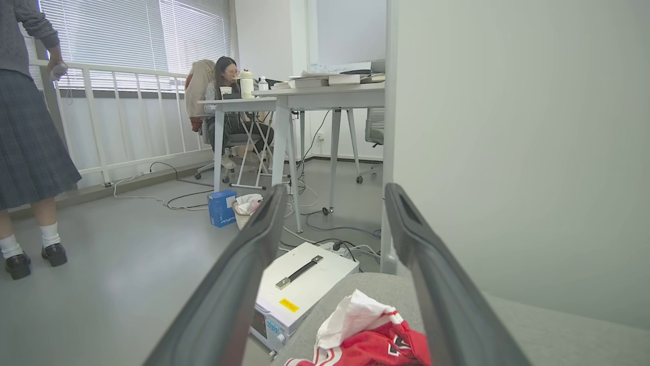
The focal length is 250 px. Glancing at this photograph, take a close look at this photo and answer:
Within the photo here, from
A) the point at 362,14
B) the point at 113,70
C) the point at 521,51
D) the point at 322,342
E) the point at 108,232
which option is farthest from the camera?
the point at 362,14

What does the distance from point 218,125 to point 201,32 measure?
182.5cm

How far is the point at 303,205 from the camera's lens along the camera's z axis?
1827 mm

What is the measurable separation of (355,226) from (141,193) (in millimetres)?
2019

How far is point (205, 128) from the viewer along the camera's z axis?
2.297 m

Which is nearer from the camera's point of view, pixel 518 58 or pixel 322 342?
pixel 322 342

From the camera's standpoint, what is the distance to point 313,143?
10.541 feet

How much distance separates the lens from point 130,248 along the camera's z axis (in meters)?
1.321

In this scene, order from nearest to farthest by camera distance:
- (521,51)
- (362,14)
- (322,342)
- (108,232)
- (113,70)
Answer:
(322,342) → (521,51) → (108,232) → (113,70) → (362,14)

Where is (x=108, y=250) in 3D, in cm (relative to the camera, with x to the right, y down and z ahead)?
(-117.3, 41.7, 130.1)

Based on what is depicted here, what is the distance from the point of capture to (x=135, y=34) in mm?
2150

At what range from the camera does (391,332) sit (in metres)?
0.279

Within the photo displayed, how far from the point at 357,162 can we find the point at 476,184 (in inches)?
72.65

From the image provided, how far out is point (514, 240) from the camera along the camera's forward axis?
1.839 ft

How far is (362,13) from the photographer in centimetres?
267.1

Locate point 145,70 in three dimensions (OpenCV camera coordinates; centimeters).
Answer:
(-167.1, -97.0, 225.5)

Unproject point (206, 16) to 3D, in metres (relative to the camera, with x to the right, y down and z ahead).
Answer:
(-1.302, -1.740, 2.674)

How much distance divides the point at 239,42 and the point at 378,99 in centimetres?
283.0

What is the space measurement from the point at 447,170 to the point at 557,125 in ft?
0.731

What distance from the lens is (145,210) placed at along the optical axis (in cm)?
184.5

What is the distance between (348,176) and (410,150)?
195.5cm

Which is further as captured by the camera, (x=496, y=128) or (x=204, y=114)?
(x=204, y=114)

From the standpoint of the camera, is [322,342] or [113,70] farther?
[113,70]
